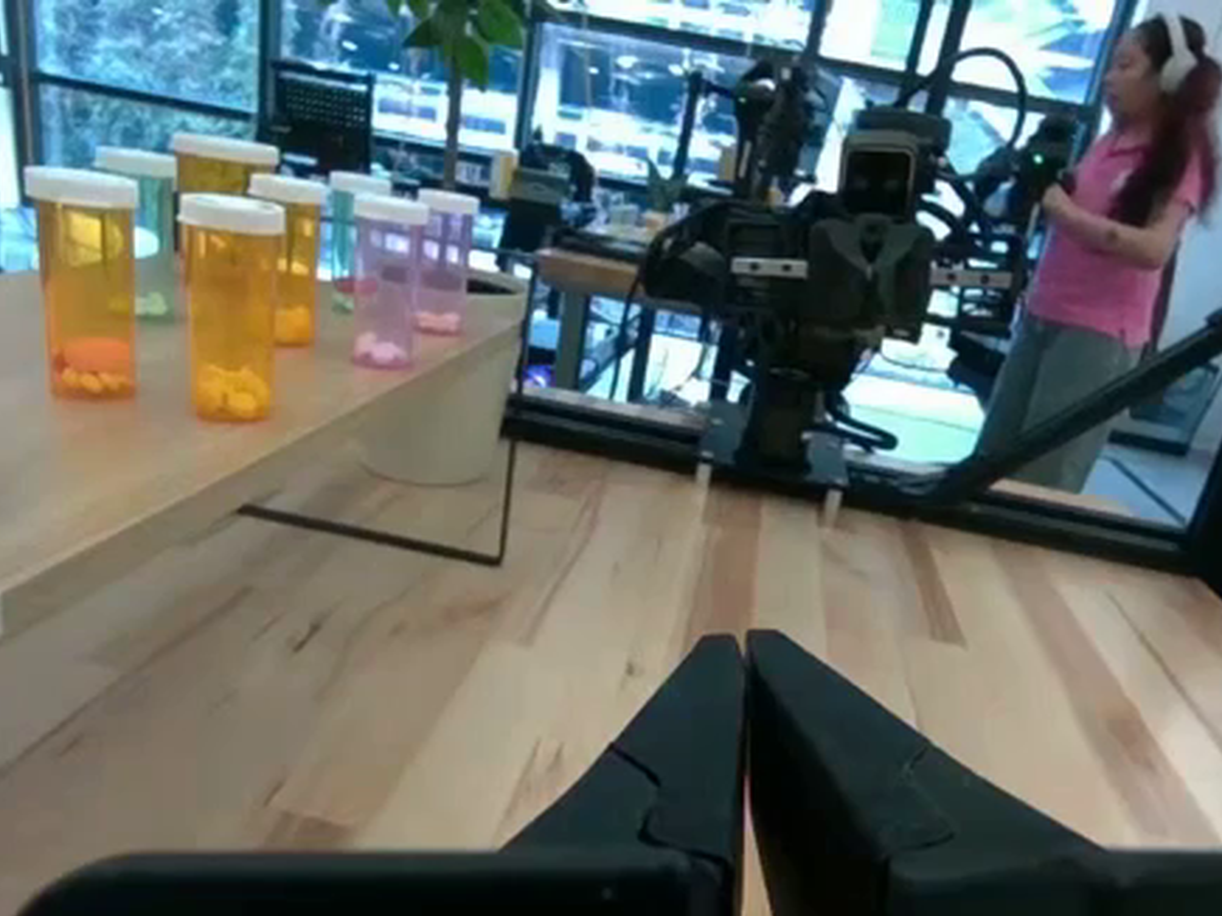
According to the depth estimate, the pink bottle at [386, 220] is 33 cm from the camera.
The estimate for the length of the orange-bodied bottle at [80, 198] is 6 cm.
